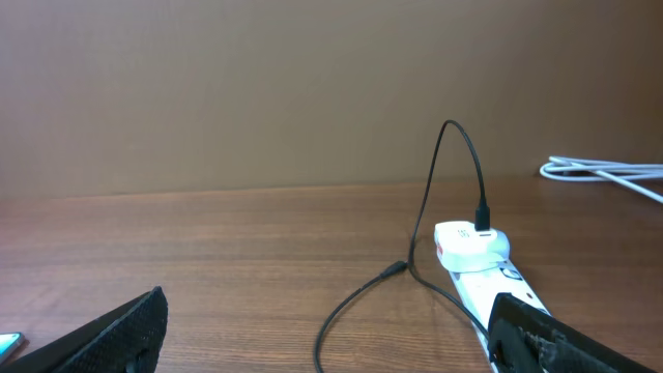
Prompt: Along the gripper's forward direction, how far do the fingertips have left to the white adaptor at (472, 252)? Reply in plain English.
Response: That'd be 20.4 cm.

Prompt: How far must I translate sideways so my jaws align with the white adaptor at (472, 252)? Reply in plain English.
Response: 14.2 cm right.

